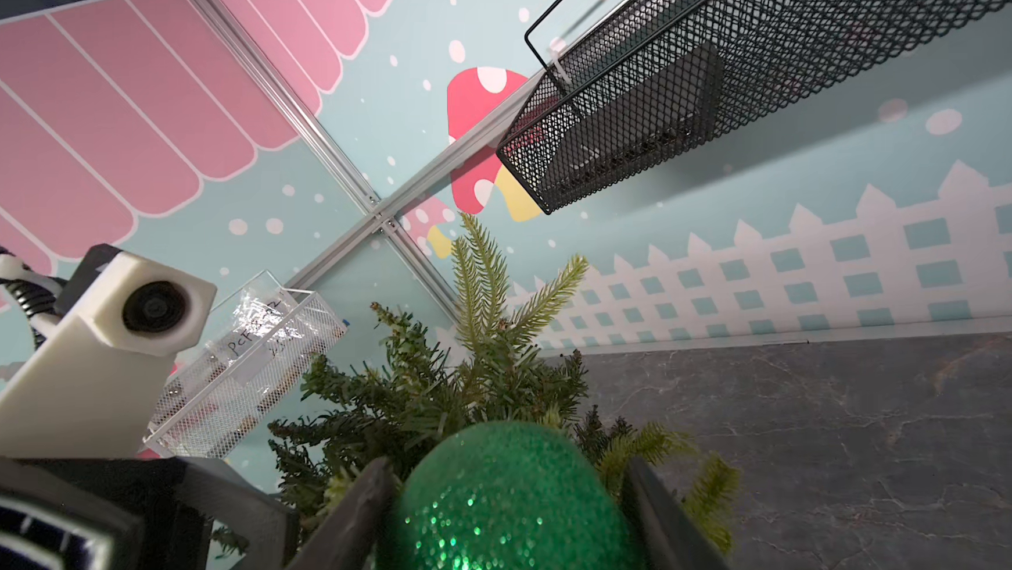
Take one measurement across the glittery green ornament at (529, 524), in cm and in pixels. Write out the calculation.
True size ≈ 4.6 cm
Opposite edges: (386, 524), (627, 524)
Size in the image = 627 - 386 = 241 px
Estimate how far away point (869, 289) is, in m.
0.45
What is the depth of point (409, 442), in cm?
17.7
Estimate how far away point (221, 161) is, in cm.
68.9
